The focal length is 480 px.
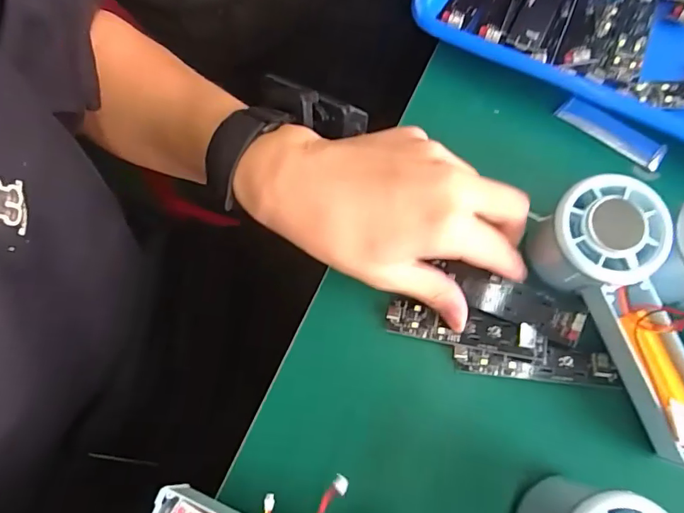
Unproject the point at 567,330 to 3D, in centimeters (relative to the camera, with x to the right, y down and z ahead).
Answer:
(13.0, 4.3, 27.5)

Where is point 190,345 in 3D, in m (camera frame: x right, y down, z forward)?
(-0.128, 0.075, 0.406)

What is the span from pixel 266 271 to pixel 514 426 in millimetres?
235

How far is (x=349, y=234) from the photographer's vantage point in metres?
0.241

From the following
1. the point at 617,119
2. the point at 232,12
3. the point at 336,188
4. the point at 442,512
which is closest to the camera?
the point at 336,188

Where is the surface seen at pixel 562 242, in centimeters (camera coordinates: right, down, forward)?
(11.5, -0.7, 24.8)

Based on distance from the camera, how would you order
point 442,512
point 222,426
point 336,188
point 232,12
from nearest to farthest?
point 336,188 < point 442,512 < point 222,426 < point 232,12

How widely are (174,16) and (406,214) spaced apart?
33.7 cm

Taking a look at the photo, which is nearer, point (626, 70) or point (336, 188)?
point (336, 188)

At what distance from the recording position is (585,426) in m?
0.269

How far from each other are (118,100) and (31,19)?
0.097m

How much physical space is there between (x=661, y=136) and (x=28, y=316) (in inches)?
15.84

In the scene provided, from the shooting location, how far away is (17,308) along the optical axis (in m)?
0.247

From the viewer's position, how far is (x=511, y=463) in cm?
26.5

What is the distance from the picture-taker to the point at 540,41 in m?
0.338

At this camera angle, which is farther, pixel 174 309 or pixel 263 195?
pixel 174 309

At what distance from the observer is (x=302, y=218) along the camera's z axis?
24.2 cm

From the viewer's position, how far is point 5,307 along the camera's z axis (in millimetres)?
240

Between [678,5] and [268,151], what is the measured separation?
0.319 meters

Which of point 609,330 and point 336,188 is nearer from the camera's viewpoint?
point 336,188

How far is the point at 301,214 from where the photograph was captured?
24.2 centimetres

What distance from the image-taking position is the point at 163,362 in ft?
1.307
